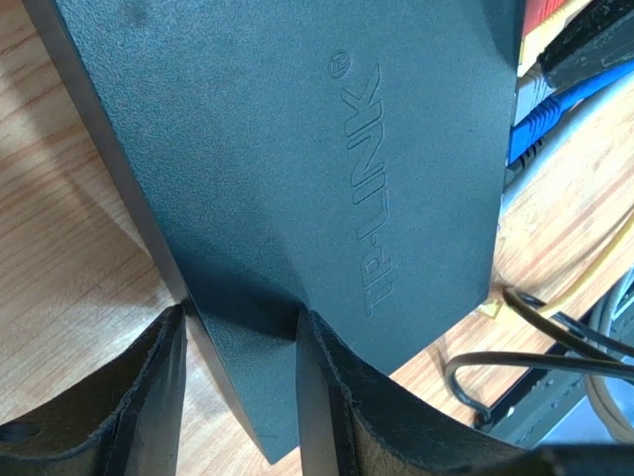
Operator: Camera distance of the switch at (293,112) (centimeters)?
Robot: 11.1 centimeters
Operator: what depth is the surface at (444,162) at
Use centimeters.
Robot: 15.1 centimeters
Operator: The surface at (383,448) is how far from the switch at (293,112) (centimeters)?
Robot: 6.8 centimeters
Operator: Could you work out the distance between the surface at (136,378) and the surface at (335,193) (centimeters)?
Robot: 6.2 centimeters
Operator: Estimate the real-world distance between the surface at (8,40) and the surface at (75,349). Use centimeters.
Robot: 7.8 centimeters
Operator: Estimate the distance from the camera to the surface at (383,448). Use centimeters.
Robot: 6.4 centimeters
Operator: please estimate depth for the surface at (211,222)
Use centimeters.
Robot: 11.2 centimeters
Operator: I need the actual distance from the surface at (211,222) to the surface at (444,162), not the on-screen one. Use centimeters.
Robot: 6.8 centimeters
